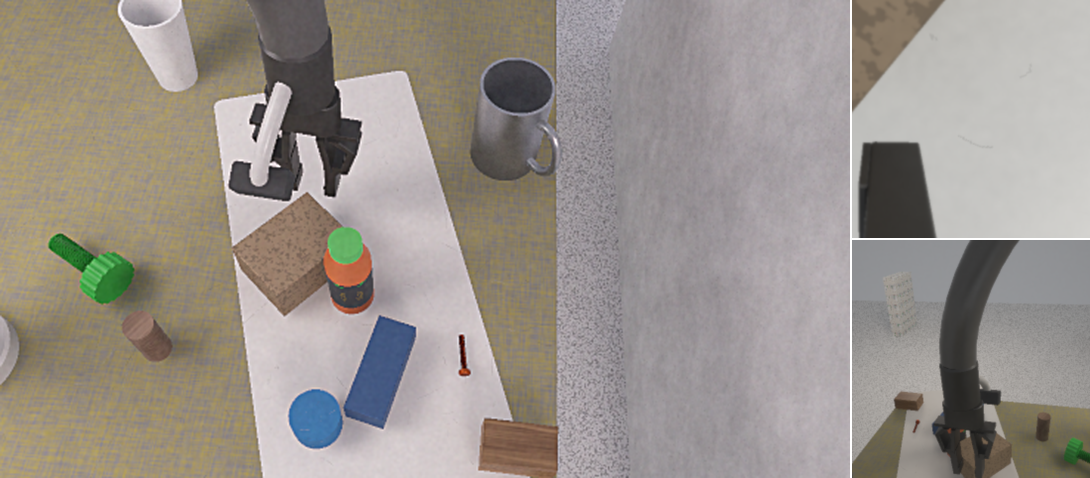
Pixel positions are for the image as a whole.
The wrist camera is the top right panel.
- direct distance the surface at (867,122)–the surface at (1035,173): 5.9 centimetres.
- the surface at (1088,174) depth (from camera): 18.5 centimetres.
- camera-to-surface at (1071,131) distance: 17.6 centimetres.
- measured depth of the surface at (1013,183): 18.2 centimetres.
- measured distance the surface at (1013,183) to the surface at (1071,131): 2.6 centimetres.
- lens-to-surface at (1035,173) distance: 18.2 centimetres.
- viewer distance to the surface at (867,122): 16.2 centimetres.
